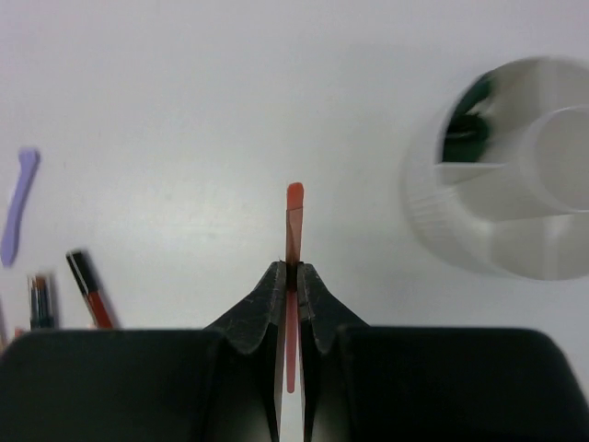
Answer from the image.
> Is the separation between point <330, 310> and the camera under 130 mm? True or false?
True.
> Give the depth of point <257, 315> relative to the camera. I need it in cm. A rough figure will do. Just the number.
9
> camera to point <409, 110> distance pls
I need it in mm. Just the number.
324
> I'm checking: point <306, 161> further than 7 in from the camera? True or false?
True.
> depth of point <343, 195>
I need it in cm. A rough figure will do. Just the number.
32
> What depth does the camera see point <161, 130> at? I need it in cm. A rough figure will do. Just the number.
32
